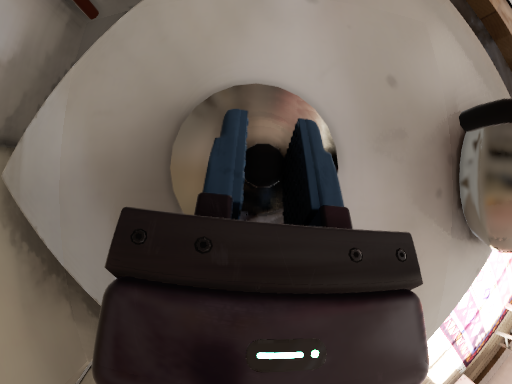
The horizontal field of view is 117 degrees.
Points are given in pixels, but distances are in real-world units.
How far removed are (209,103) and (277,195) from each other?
0.07 metres

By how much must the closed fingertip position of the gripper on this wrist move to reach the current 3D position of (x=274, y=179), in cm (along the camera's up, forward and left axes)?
(-1.9, 0.2, -0.4)

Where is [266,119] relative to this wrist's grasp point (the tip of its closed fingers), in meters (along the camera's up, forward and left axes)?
(0.019, 0.021, -0.001)

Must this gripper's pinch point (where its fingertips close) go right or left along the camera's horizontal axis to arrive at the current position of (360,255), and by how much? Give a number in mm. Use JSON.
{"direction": "right", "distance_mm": 25}

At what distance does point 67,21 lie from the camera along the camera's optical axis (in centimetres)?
22.9

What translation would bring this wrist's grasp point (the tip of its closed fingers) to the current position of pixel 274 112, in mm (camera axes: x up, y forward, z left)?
(24, 24, -6)

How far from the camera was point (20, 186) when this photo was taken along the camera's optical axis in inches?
7.03

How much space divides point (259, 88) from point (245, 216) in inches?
3.36

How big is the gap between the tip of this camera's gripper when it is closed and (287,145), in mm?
27

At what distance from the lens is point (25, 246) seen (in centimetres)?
21.6

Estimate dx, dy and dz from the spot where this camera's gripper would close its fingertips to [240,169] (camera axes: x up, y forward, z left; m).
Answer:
(-0.018, -0.039, 0.011)

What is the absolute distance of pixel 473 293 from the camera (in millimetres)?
1280

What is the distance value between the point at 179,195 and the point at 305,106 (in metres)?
0.10

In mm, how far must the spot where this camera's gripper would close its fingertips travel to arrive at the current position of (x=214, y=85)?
98

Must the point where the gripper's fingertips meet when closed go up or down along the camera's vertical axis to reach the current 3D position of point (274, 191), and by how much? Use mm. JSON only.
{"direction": "down", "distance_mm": 26}

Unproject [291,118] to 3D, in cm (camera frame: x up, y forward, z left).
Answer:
(4.7, 15.5, -2.3)

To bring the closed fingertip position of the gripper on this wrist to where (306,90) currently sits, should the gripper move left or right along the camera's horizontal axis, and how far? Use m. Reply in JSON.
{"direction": "right", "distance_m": 0.038}

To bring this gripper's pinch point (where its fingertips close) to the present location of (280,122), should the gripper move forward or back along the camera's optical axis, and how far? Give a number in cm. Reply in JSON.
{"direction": "forward", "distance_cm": 2.2}

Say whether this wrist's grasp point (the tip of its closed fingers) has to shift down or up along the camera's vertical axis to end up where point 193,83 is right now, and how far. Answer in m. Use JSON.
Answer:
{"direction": "up", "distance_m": 0.064}

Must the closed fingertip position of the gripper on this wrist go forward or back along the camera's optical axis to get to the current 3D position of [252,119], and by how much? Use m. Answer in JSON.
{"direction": "forward", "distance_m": 0.020}
